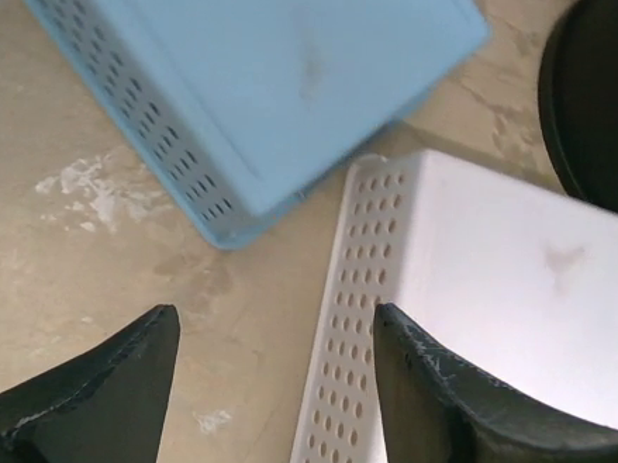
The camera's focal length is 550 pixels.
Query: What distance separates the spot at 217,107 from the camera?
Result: about 25.7cm
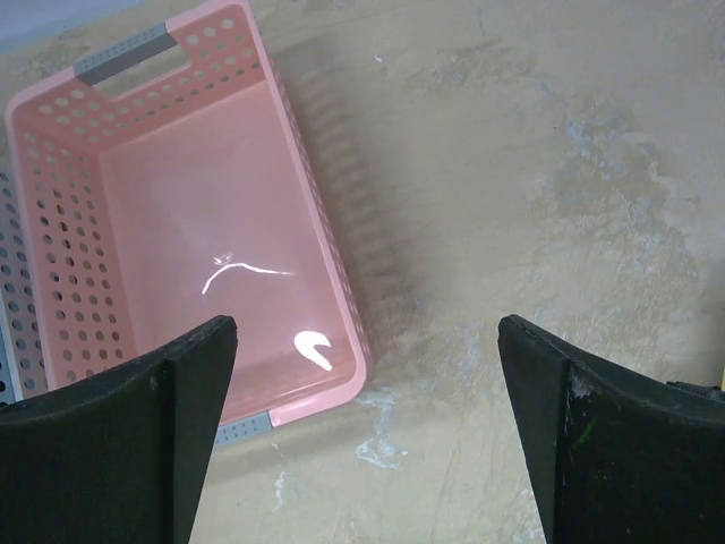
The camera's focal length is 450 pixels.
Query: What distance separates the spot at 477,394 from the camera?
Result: about 32.0cm
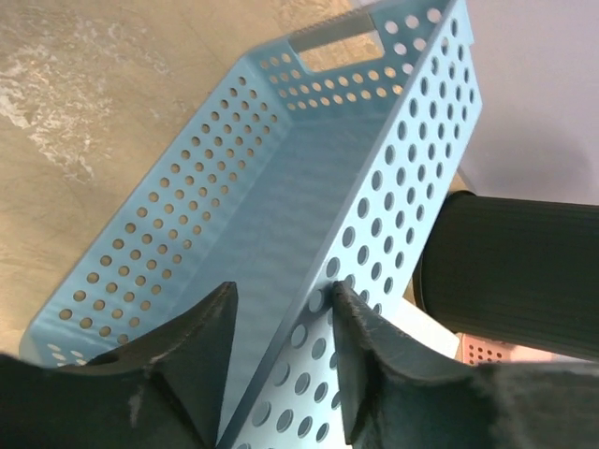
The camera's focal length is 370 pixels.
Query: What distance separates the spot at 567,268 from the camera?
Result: about 40.6cm
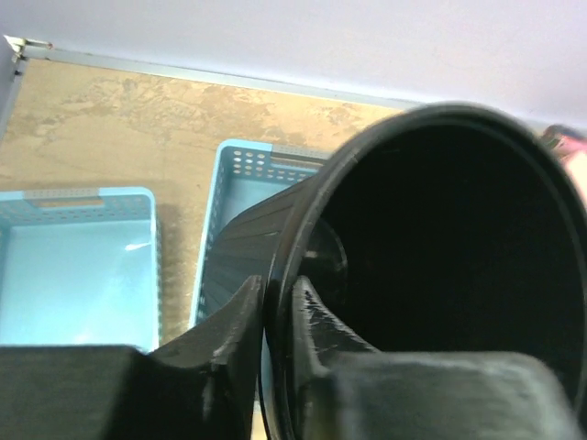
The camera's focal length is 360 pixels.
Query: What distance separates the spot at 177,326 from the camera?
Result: about 46.8cm
